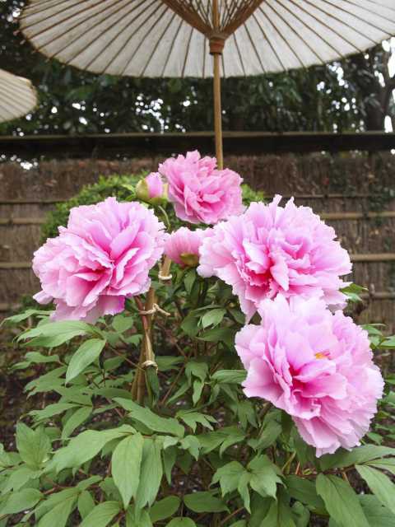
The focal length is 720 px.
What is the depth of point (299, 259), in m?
0.866
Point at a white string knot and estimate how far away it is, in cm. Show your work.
Location: (155, 310)
Opposite edges: (139, 311), (170, 313)
Size in pixels = √((170 - 139)² + (313 - 311)²) = 31 px
Real size ≈ 4.2 cm
Distance from the camera = focal length × real size / size in pixels = 720 × 4.2 / 31 = 97.5 cm
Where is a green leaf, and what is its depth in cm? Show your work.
Location: (85, 447)
Opposite edges: (48, 468), (128, 426)
Size in pixels = √((128 - 48)² + (468 - 426)²) = 90 px
Real size ≈ 10.5 cm
Distance from the camera = focal length × real size / size in pixels = 720 × 10.5 / 90 = 84.0 cm
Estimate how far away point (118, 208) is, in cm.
91.0
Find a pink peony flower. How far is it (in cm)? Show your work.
Location: (313, 370)
Opposite edges: (262, 303), (364, 435)
Size in pixels = √((364 - 262)² + (435 - 303)²) = 167 px
Real size ≈ 18.1 cm
Distance from the camera = focal length × real size / size in pixels = 720 × 18.1 / 167 = 78.0 cm
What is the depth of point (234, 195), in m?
1.070
